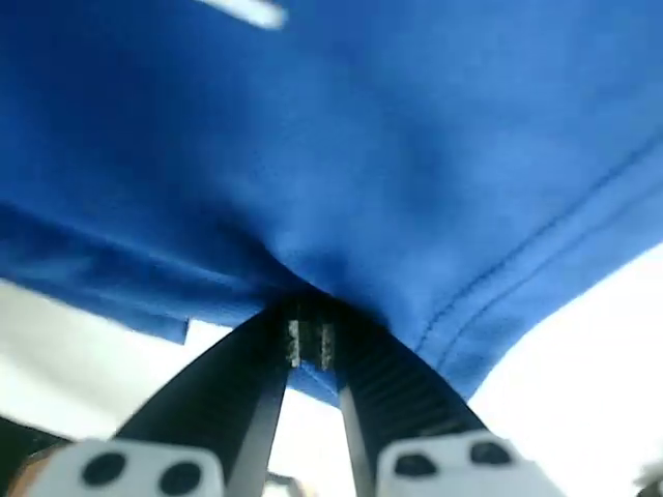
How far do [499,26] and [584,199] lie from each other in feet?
0.127

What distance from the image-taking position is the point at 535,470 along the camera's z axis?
7.3 centimetres

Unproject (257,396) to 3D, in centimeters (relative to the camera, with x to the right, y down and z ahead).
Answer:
(-1.7, 3.0, 9.4)

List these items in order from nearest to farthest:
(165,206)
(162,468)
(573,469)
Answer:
(162,468)
(165,206)
(573,469)

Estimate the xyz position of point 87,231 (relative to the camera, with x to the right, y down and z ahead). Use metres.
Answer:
(-0.069, -0.005, 0.127)

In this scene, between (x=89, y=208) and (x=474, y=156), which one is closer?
(x=474, y=156)

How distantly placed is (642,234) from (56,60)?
0.119 meters

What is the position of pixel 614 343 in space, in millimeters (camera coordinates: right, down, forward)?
(68, 24, 117)

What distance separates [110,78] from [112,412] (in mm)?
172

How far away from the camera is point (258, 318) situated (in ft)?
0.401

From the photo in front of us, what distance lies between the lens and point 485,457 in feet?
0.248

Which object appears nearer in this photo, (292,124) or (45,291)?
(292,124)

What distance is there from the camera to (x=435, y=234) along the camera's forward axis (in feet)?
0.350

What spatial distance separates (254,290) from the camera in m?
0.131

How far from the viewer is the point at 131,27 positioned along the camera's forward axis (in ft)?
0.272

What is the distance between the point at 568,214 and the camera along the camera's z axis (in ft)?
0.310

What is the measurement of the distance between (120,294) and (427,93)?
104 millimetres

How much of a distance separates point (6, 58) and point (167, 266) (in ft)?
0.201

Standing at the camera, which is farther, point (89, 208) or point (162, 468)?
point (89, 208)

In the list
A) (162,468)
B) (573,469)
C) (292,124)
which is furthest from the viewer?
(573,469)

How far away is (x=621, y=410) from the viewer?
0.139 m

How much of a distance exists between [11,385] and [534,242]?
229mm

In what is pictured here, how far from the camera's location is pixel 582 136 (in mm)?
83
